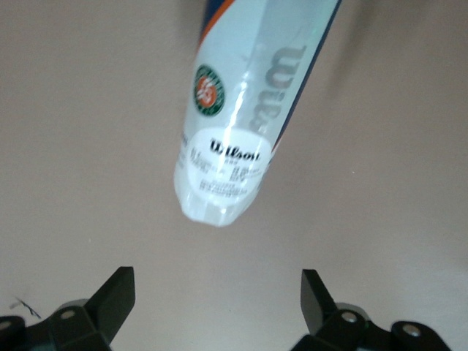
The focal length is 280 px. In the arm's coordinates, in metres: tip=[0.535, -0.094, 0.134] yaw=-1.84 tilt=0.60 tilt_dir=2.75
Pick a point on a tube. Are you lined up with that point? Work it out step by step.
Tube: pixel (259, 47)
Where the gripper would land if lowered straight down: (229, 200)
Gap right in the picture ≈ 0.019 m
Gap up in the picture ≈ 0.111 m
Picture right, in the arm's axes = (cos(yaw), sin(yaw)) = (cos(-1.84), sin(-1.84)) = (-0.266, -0.964)
Picture up, in the arm's axes = (-sin(yaw), cos(yaw)) = (0.964, -0.266)
Move = gap right × picture right + gap up × picture up = 0.019 × (-0.266, -0.964) + 0.111 × (0.964, -0.266) = (0.102, -0.048) m
Goal = tip + move = (0.535, -0.094) + (0.102, -0.048) = (0.637, -0.142) m
Length of the move = √(0.102² + (-0.048)²) = 0.113 m
Lined up (within 0.02 m)? 0.113 ≥ 0.02, so no
